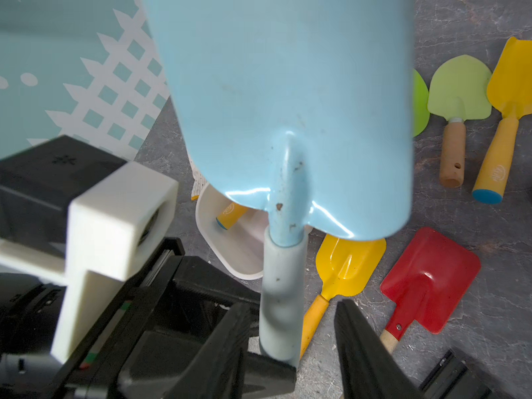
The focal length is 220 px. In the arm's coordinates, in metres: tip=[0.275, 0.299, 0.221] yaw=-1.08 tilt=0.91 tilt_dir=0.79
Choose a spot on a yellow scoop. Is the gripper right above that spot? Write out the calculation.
Yellow scoop: pixel (528, 79)
Going straight down, the gripper lands at: (354, 302)
Gap right in the image ≈ 0.232 m
Gap up in the image ≈ 0.234 m
Image right, in the arm's axes = (cos(yaw), sin(yaw)) = (cos(-1.08), sin(-1.08)) = (0.471, -0.882)
Image up, in the arm's axes = (-sin(yaw), cos(yaw)) = (0.882, 0.471)
Move = gap right · image right + gap up · image up = 0.232 · (0.471, -0.882) + 0.234 · (0.882, 0.471) = (0.316, -0.094) m
Target = tip + move = (0.275, 0.299) + (0.316, -0.094) = (0.591, 0.205) m
Length of the move = √(0.316² + (-0.094)²) = 0.330 m
Lined up (within 0.02 m)? 0.330 ≥ 0.02, so no
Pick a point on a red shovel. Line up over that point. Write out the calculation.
Red shovel: pixel (426, 283)
Going straight down, the gripper lands at: (354, 302)
Gap right in the image ≈ 0.082 m
Gap up in the image ≈ 0.021 m
Image right, in the arm's axes = (cos(yaw), sin(yaw)) = (cos(-1.08), sin(-1.08)) = (0.471, -0.882)
Image up, in the arm's axes = (-sin(yaw), cos(yaw)) = (0.882, 0.471)
Move = gap right · image right + gap up · image up = 0.082 · (0.471, -0.882) + 0.021 · (0.882, 0.471) = (0.057, -0.062) m
Target = tip + move = (0.275, 0.299) + (0.057, -0.062) = (0.332, 0.237) m
Length of the move = √(0.057² + (-0.062)²) = 0.084 m
Lined up to begin with (within 0.02 m)? 0.084 ≥ 0.02, so no
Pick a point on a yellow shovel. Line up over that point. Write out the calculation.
Yellow shovel: pixel (346, 261)
Going straight down, the gripper lands at: (354, 302)
Gap right in the image ≈ -0.004 m
Gap up in the image ≈ 0.046 m
Image right, in the arm's axes = (cos(yaw), sin(yaw)) = (cos(-1.08), sin(-1.08)) = (0.471, -0.882)
Image up, in the arm's axes = (-sin(yaw), cos(yaw)) = (0.882, 0.471)
Move = gap right · image right + gap up · image up = -0.004 · (0.471, -0.882) + 0.046 · (0.882, 0.471) = (0.039, 0.025) m
Target = tip + move = (0.275, 0.299) + (0.039, 0.025) = (0.314, 0.324) m
Length of the move = √(0.039² + 0.025²) = 0.046 m
Lined up to begin with (within 0.02 m)? 0.046 ≥ 0.02, so no
